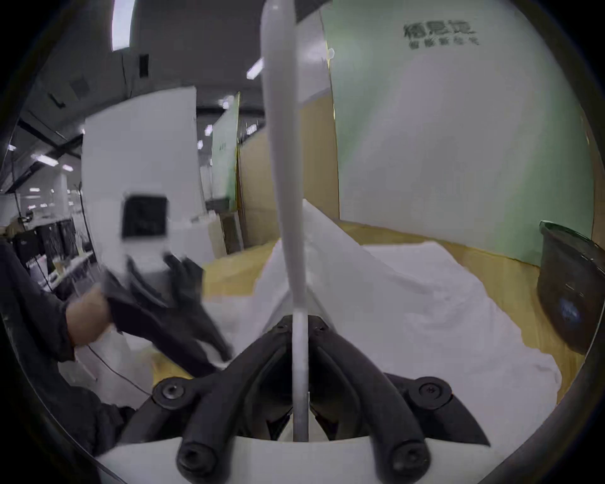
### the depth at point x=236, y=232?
around 2.09m

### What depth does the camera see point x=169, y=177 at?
around 1.16m

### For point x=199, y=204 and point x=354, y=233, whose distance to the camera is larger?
point x=199, y=204

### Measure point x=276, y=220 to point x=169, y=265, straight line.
around 1.28m

